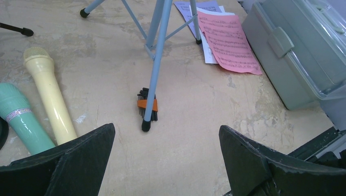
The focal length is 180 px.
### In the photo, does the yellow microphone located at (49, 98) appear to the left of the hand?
Yes

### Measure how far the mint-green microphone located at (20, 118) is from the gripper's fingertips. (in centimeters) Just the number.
28.5

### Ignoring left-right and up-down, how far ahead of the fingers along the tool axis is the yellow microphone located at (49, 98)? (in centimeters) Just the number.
13.4

